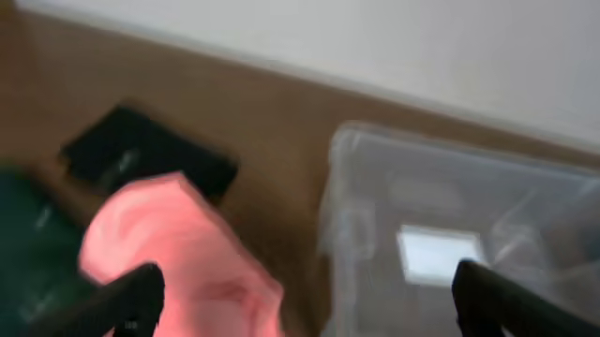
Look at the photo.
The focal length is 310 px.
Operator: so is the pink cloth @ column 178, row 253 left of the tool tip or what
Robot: yes
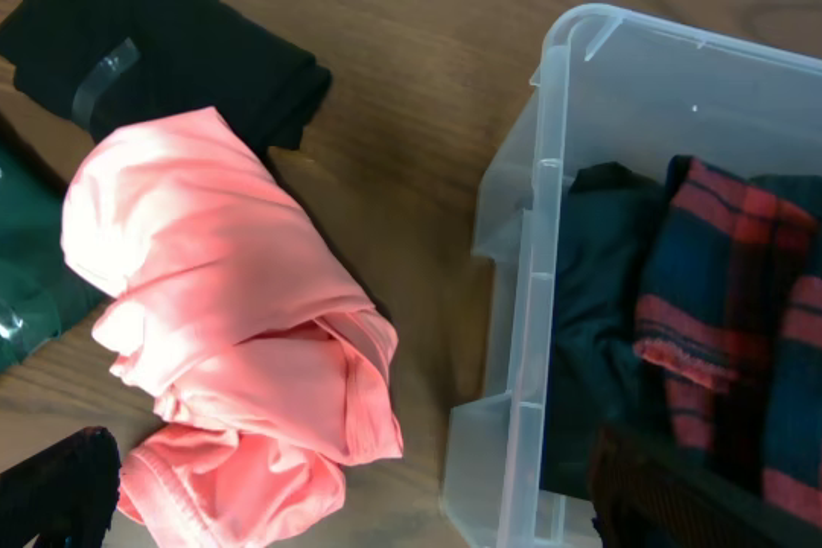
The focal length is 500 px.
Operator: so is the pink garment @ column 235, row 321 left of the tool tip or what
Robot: yes
